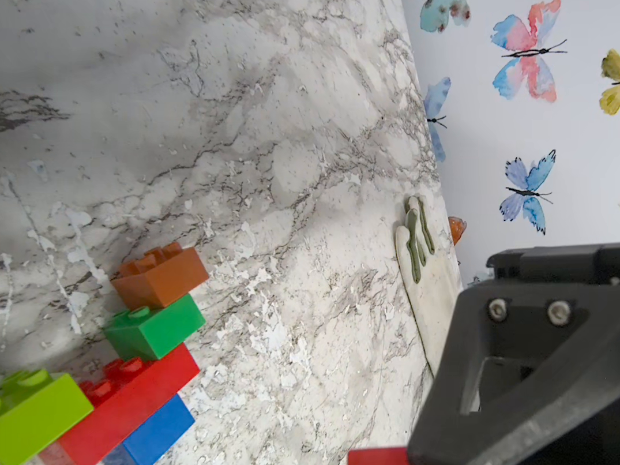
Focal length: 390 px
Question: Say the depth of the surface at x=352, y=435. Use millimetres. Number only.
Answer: 374

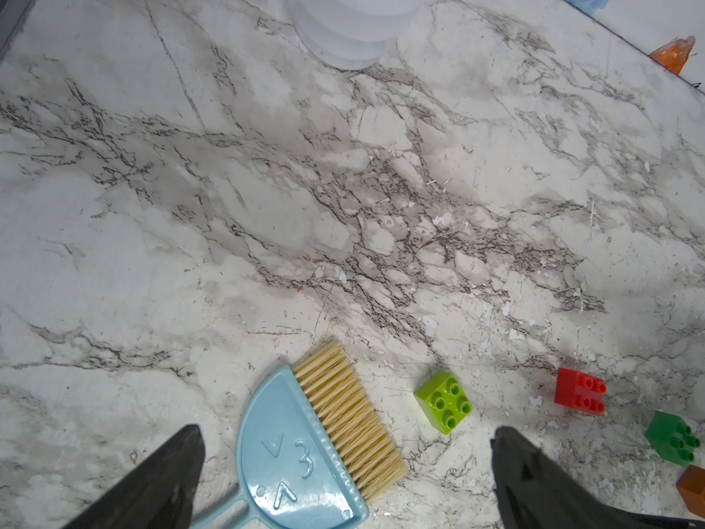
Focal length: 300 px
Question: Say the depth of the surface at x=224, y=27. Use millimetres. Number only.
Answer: 246

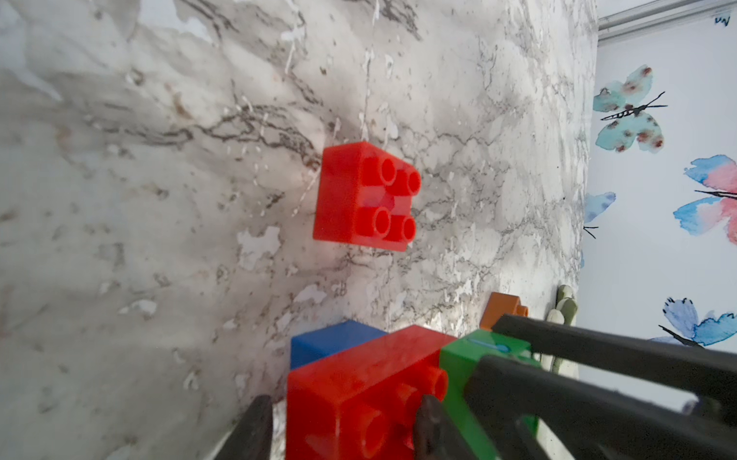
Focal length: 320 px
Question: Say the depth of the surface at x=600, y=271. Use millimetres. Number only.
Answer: 662

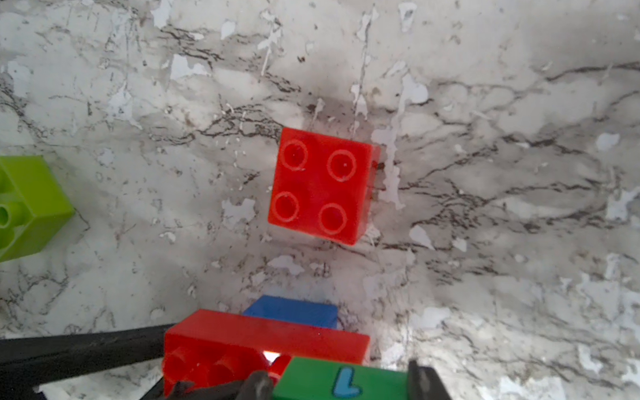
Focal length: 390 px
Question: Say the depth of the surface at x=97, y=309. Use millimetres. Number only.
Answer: 183

